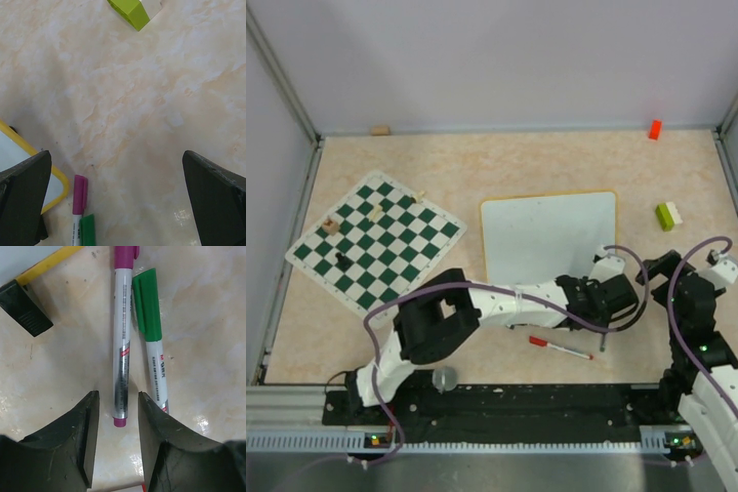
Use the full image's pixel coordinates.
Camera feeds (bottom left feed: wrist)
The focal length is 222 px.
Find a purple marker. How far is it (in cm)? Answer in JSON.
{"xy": [121, 348], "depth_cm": 13.7}
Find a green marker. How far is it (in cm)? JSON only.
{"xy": [150, 343], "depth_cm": 14.1}
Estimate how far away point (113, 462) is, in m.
0.170
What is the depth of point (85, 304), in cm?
13.5
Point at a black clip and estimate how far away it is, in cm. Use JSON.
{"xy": [21, 307], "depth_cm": 10.4}
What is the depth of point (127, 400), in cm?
15.0
